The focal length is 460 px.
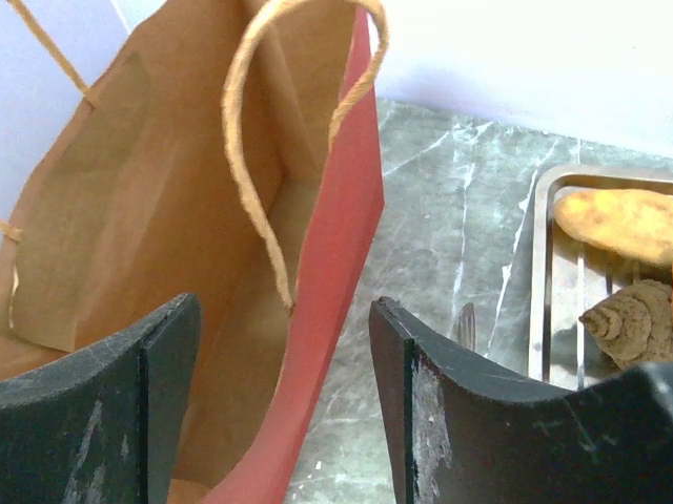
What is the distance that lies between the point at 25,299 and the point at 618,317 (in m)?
0.367

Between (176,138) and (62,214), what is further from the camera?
(176,138)

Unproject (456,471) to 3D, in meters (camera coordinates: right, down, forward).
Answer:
(0.018, 0.032, 0.069)

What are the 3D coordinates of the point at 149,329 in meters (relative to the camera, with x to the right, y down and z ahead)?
(-0.046, 0.019, 0.109)

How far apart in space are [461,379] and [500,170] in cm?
42.9

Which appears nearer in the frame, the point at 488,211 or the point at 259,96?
the point at 259,96

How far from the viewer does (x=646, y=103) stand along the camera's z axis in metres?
0.424

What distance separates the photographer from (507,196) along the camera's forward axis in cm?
45.7

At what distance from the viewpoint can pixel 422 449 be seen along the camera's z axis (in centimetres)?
8.6

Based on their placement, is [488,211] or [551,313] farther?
[488,211]

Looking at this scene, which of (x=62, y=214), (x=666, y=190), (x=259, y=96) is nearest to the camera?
(x=62, y=214)

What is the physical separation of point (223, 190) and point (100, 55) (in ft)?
1.219

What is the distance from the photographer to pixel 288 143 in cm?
39.2

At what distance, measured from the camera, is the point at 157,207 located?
265mm

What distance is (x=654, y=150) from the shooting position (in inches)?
18.15

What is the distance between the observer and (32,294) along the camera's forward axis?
0.186 m

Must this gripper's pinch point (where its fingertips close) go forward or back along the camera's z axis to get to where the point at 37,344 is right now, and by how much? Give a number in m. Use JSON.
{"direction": "forward", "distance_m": 0.038}

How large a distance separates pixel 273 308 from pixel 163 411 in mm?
311

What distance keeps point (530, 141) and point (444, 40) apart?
137 millimetres

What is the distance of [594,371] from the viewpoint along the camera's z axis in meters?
0.387

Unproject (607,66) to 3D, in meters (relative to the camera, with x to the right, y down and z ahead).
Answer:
(0.230, -0.158, 0.403)

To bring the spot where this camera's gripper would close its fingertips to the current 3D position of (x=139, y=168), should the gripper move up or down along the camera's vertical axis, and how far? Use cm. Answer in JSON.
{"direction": "up", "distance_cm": 6.5}

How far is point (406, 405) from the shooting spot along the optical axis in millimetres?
98

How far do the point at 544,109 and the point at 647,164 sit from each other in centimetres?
10.9

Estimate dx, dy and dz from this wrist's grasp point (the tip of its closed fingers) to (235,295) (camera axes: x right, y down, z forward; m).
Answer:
(-0.078, 0.023, 0.273)

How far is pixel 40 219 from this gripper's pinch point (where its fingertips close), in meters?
0.126

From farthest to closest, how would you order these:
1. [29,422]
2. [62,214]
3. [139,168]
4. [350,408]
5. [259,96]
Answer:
[350,408], [259,96], [139,168], [62,214], [29,422]
